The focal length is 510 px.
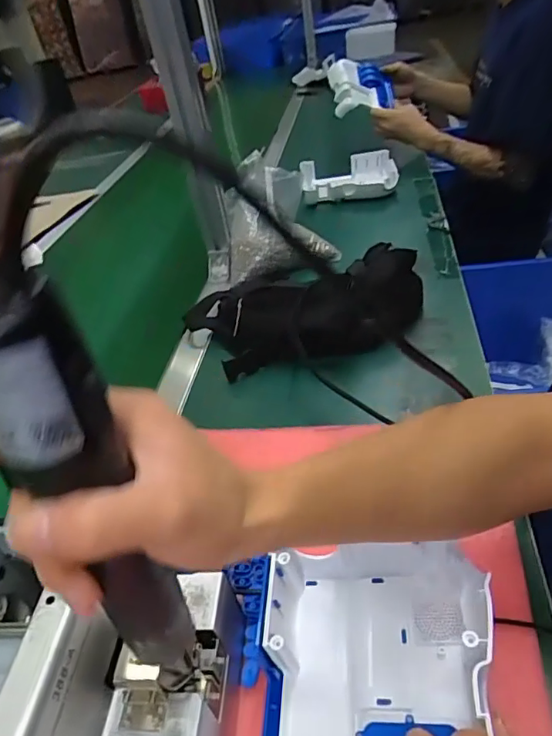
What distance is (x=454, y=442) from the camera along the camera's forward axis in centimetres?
28.2

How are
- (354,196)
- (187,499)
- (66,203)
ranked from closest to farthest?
(187,499), (354,196), (66,203)

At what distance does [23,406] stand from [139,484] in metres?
0.053

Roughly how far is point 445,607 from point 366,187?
2.724 ft

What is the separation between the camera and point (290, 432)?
529mm

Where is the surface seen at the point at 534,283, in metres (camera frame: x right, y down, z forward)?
(0.559, -0.184, 1.112)

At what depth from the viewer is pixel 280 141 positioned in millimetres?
1521

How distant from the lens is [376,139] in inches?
46.91

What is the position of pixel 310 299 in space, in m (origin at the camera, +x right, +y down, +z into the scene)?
(0.041, -0.083, 0.618)

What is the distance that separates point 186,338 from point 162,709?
1.619 feet

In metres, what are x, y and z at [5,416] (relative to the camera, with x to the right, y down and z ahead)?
(-0.081, 0.015, 0.154)

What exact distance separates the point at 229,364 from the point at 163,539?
444mm

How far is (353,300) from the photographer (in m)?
0.618

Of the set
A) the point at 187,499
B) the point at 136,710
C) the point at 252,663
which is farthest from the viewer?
the point at 252,663

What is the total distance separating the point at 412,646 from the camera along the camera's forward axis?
1.079 feet

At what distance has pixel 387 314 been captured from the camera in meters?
0.644

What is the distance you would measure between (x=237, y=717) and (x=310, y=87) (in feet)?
7.292

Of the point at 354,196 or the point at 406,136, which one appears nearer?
the point at 354,196

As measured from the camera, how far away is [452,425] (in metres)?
0.289

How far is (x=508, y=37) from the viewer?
3.104ft

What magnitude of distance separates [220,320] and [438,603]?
460mm

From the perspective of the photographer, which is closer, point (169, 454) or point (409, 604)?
point (169, 454)

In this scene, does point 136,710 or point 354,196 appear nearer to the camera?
point 136,710
